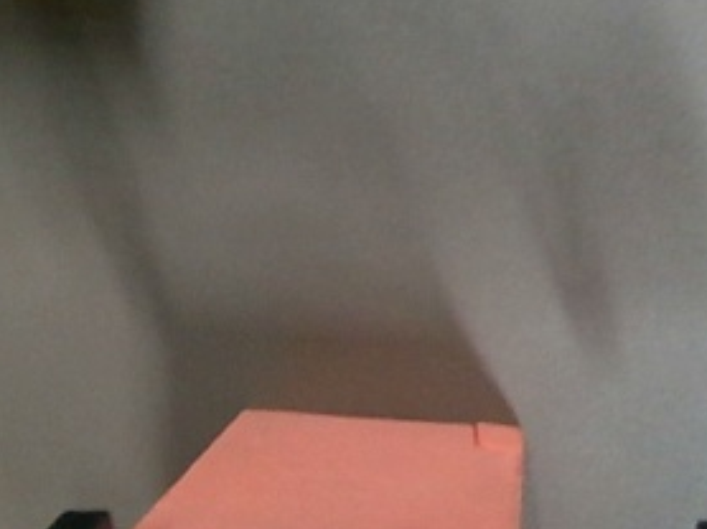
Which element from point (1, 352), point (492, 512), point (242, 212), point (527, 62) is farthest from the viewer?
point (1, 352)

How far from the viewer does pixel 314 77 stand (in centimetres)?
20.6

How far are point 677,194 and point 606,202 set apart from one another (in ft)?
0.047

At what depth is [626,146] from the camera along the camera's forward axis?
0.193m

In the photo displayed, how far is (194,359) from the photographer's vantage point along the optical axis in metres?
0.225

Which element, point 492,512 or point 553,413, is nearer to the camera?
point 492,512

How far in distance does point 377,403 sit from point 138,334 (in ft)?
0.182

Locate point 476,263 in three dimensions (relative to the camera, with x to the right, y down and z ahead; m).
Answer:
(0.026, 0.000, 0.206)

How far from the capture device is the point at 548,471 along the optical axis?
21.2cm

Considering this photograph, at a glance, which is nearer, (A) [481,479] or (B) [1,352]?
(A) [481,479]

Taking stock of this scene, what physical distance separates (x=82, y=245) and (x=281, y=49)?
2.48 inches

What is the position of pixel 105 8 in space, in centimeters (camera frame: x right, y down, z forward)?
(-5.2, -5.5, 21.3)

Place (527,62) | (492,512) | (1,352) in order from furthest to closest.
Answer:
(1,352)
(527,62)
(492,512)

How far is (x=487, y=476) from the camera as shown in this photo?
0.187 m

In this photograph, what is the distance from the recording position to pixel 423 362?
0.213m

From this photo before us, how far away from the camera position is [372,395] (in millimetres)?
217

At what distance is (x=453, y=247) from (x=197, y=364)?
6.4 cm

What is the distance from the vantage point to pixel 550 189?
0.199m

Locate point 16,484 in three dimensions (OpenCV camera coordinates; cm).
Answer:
(-7.7, 5.1, 24.3)

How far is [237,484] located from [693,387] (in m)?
0.094

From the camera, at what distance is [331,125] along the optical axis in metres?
0.207

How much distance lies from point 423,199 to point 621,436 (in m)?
0.065
